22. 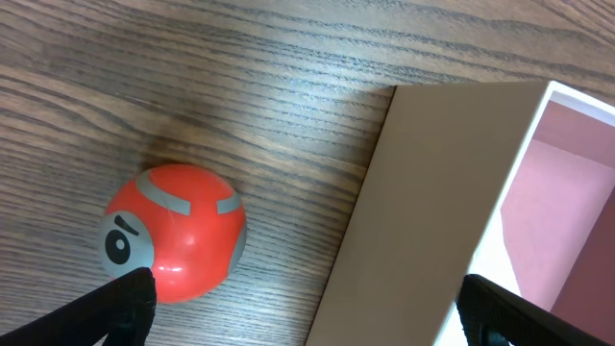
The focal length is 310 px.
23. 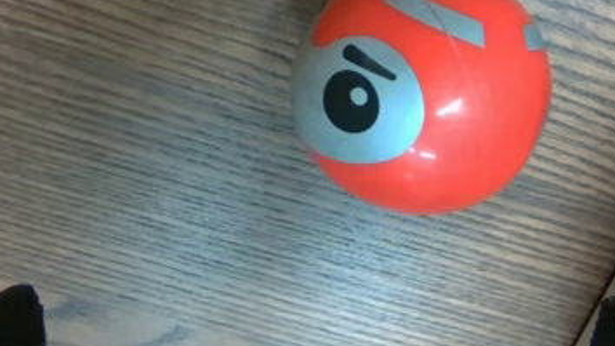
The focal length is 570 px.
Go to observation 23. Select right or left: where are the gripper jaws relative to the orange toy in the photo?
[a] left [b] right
[a]
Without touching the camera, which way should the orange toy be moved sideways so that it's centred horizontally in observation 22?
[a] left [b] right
[b]
